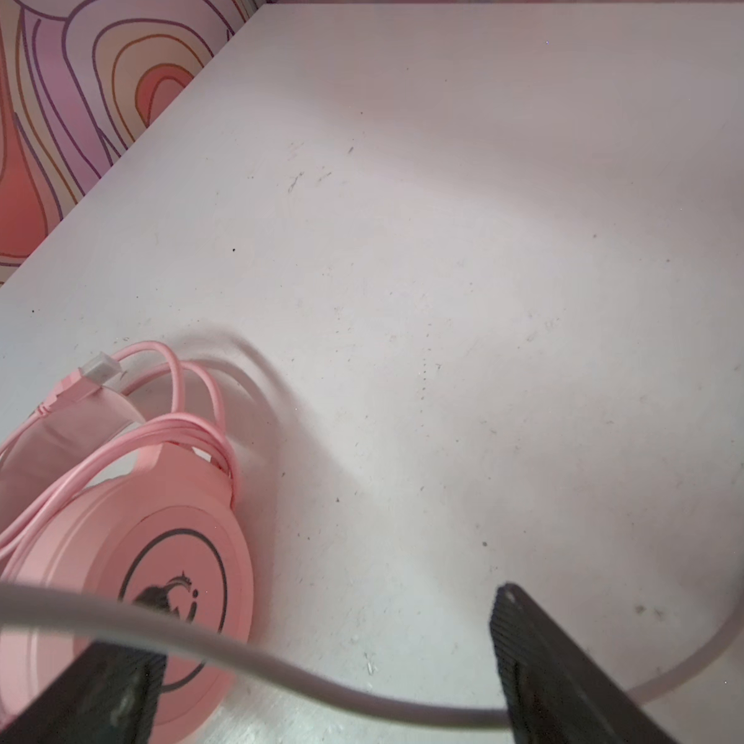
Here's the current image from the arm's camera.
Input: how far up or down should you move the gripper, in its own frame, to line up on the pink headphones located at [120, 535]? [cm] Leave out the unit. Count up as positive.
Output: -3.1
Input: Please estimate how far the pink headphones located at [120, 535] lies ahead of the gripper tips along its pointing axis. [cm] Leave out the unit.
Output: 4.9
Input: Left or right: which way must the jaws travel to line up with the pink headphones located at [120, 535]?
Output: left
